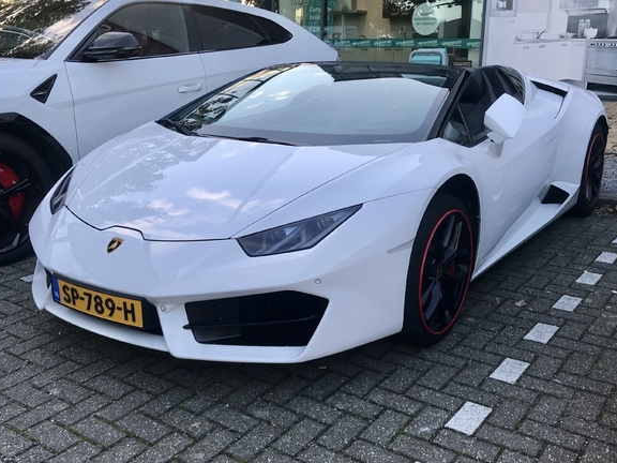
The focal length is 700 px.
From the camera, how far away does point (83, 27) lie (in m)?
4.44

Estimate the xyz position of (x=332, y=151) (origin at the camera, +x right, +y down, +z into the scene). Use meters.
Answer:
(0.11, -0.36, 3.13)

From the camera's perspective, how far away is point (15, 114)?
13.1 feet

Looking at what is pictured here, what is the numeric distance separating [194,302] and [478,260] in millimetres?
1586

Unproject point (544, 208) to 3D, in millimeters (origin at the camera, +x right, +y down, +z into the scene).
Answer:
(1458, -142, 4282)

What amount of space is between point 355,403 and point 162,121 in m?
2.03

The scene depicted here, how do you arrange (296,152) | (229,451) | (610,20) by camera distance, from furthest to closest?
(610,20), (296,152), (229,451)

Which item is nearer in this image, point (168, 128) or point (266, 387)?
point (266, 387)

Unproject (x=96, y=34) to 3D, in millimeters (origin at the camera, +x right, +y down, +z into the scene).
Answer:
(-1362, -1266, 4491)

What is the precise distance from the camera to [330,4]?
10756 millimetres

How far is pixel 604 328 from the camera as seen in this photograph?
3.38 meters

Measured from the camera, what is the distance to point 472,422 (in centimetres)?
257

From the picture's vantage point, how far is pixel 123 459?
237 cm

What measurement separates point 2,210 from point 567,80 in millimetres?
8636

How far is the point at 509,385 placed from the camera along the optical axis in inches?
112

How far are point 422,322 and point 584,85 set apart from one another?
8.53 meters

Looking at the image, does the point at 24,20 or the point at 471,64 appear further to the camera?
the point at 471,64

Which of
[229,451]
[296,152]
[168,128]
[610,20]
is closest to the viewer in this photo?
[229,451]

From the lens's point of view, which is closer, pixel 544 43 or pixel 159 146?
pixel 159 146

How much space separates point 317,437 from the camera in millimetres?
2488

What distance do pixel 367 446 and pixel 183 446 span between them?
25.4 inches

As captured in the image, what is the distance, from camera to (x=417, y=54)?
1011 centimetres

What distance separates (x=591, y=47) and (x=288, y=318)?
8.96 meters
